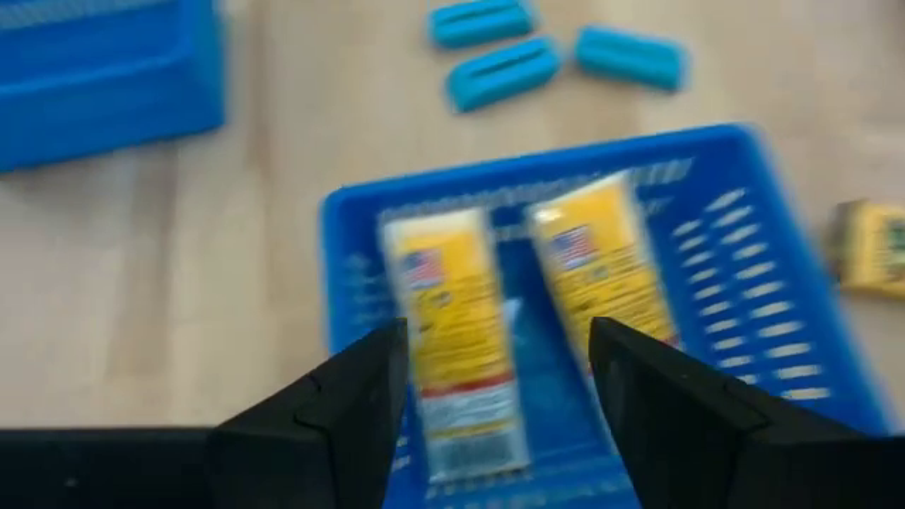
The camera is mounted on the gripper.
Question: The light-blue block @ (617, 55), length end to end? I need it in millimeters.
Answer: 55 millimeters

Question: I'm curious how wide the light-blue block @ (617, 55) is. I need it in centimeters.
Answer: 2.3 centimeters

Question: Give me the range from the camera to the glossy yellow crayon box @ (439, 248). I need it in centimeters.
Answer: 15.6 centimeters

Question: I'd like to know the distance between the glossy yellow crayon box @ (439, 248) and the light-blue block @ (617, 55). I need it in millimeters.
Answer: 148 millimeters

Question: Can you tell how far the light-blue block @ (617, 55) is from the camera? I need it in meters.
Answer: 0.227 meters

